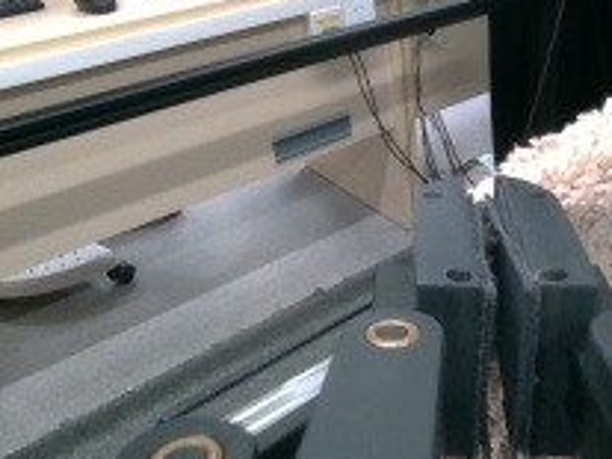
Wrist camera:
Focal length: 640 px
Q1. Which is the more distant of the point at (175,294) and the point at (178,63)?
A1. It would be the point at (175,294).

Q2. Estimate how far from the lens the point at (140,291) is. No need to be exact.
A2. The depth is 177 centimetres.

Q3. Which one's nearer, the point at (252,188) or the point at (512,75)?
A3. The point at (512,75) is nearer.

